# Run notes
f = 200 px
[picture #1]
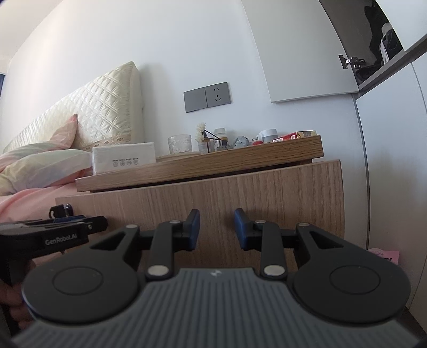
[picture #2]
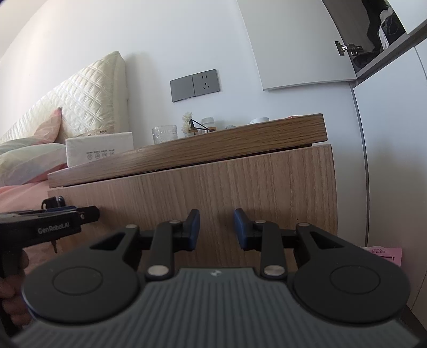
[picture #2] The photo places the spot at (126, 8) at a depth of 679 millimeters.
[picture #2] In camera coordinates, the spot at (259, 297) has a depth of 45 millimeters.
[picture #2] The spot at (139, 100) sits 691 millimeters from the camera.
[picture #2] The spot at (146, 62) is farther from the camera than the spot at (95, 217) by 486 millimeters.
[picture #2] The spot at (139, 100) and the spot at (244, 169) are 664 millimeters apart.
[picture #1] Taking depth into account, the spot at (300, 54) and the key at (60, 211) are 805 millimeters apart.
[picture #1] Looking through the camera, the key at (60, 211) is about 217 millimeters away.
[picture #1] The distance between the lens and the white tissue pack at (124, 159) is 368 millimeters.
